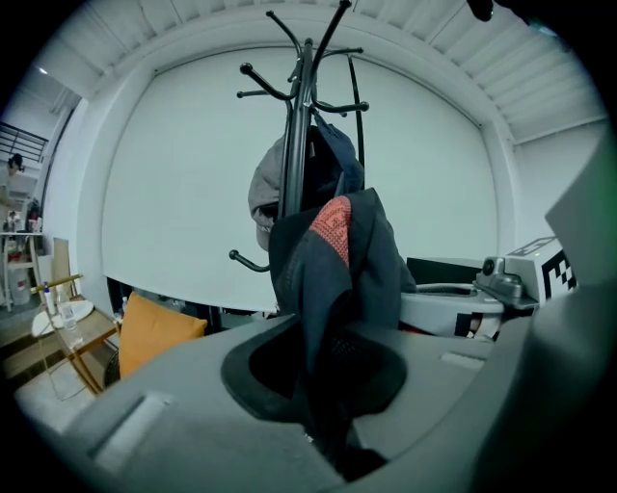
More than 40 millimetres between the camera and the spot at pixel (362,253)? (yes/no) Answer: Yes.
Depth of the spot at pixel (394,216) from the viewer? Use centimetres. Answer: Roughly 65.9 centimetres.
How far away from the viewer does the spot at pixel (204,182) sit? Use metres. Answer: That's 0.558 metres.
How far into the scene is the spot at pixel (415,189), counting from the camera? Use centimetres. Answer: Its depth is about 66.8 centimetres.
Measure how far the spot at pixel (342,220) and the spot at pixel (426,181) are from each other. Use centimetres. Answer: Looks like 95.6 centimetres.
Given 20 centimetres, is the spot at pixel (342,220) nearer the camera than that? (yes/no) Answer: Yes.
